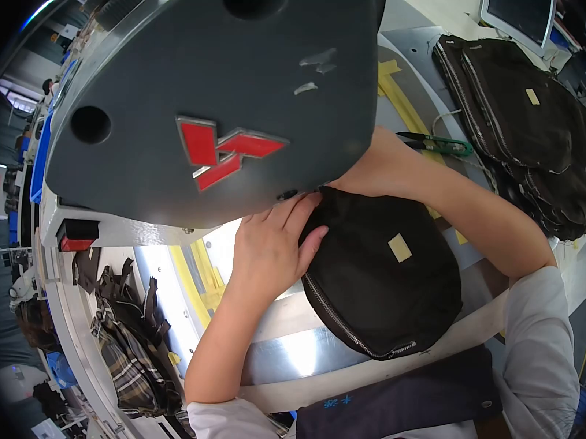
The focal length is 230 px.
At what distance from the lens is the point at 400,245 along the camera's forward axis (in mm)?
237

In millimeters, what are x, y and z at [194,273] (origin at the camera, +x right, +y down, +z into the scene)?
(-148, 79, 306)

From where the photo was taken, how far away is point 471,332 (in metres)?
0.213

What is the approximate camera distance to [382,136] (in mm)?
186

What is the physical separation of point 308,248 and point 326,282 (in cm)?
5.1

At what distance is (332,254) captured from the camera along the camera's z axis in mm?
256

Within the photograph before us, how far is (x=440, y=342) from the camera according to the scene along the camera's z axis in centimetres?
22.5

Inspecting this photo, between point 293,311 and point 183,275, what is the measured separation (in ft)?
0.585

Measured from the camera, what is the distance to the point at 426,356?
0.228m

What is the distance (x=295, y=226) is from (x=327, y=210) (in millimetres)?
54

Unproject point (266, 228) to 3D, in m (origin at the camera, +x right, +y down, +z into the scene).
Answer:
(-0.026, 0.009, 0.225)

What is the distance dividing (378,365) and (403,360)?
1.43 inches

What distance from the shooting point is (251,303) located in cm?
22.4

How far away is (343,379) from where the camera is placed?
25.0 cm

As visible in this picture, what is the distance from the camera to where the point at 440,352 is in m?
0.224

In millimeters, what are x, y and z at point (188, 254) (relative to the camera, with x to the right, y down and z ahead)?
(-158, 52, 312)

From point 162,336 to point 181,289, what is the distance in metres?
0.122
